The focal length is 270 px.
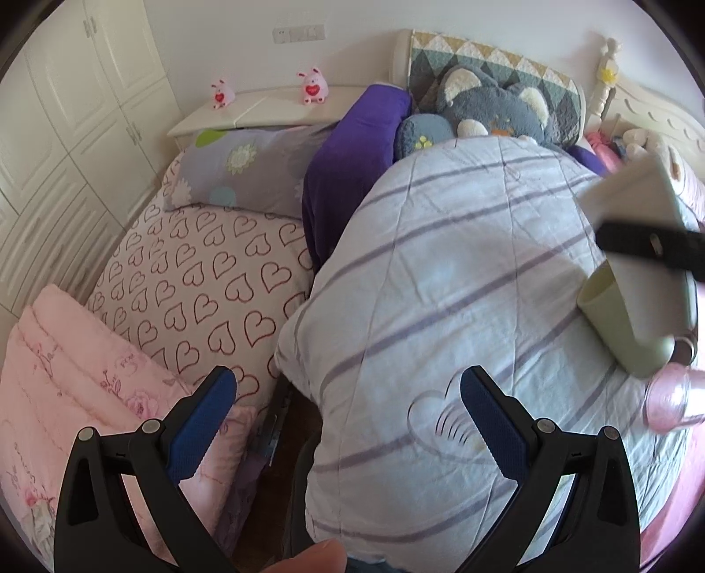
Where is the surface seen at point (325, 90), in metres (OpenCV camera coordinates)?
(-0.086, -0.821, 0.891)

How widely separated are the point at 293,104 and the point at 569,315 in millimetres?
1180

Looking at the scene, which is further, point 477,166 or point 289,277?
point 289,277

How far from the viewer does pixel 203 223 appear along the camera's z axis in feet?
2.815

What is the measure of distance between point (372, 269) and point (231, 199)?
82.5 centimetres

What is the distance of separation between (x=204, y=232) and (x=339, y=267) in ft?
2.653

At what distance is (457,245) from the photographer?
8.33 inches

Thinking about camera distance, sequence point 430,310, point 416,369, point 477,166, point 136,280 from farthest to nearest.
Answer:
point 136,280 → point 477,166 → point 430,310 → point 416,369

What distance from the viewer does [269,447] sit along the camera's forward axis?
2.220ft

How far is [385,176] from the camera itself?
27.6cm

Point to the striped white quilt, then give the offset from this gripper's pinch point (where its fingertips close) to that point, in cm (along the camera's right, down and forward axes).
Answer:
[463, 273], offset (9.1, -4.8, 6.7)

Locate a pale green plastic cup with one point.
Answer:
(617, 326)

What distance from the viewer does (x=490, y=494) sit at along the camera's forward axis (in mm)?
118

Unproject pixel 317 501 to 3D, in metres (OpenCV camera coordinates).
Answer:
(-0.029, 0.205, 0.204)

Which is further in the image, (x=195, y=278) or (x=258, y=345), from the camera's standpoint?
(x=195, y=278)

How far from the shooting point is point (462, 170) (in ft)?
0.871

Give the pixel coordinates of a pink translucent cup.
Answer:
(670,401)

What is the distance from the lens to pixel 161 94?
3.455 ft

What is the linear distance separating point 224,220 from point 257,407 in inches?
24.64

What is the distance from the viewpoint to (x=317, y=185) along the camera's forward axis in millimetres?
531
